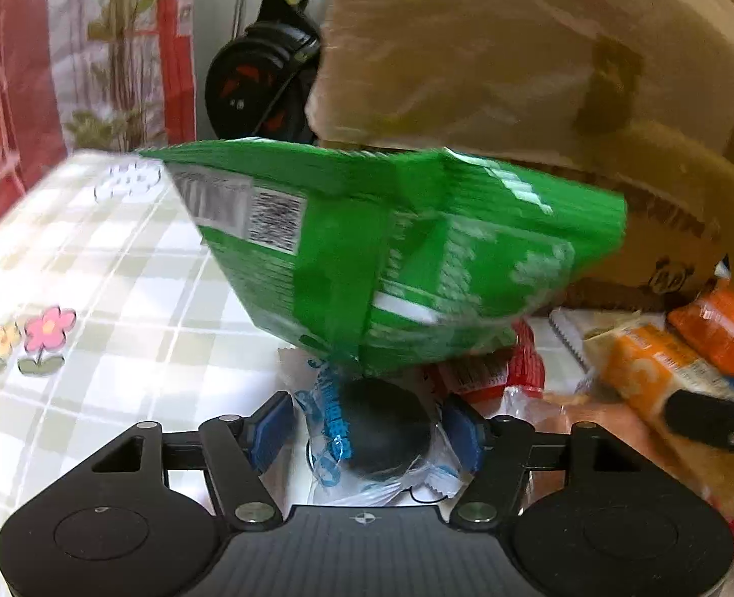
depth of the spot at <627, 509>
~5.0 cm
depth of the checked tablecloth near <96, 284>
~21.1 cm
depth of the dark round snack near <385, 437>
~13.2 cm
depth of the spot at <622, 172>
~16.2 cm
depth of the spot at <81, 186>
~29.9 cm
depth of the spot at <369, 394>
~14.2 cm
